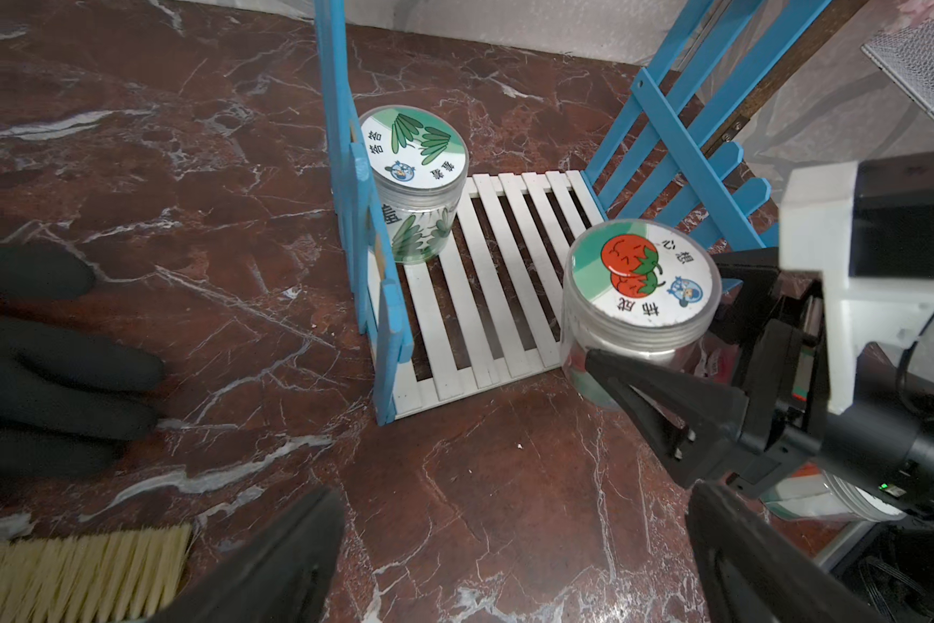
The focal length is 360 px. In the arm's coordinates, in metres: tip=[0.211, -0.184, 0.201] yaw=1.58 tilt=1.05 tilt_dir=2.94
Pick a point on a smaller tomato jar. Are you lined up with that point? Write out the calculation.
Smaller tomato jar: pixel (640, 274)
Going straight down, the gripper lands at: (418, 522)
Offset right in the picture: about 0.086 m
Offset up in the picture: about 0.108 m
Picture right, in the arm's axes = (cos(yaw), sin(yaw)) = (cos(1.58), sin(1.58)) = (-0.009, 1.000)
Picture up, in the arm's axes = (-sin(yaw), cos(yaw)) = (-1.000, -0.009)
Move = offset right * picture right + offset up * picture up = 0.086 * (-0.009, 1.000) + 0.108 * (-1.000, -0.009) = (-0.109, 0.085) m
Goal = tip + move = (0.211, -0.184) + (-0.109, 0.085) = (0.102, -0.099) m
Length of the move = sqrt((-0.109)^2 + 0.085^2) = 0.138 m
Lined up (within 0.02 m)? 0.138 >= 0.02, so no
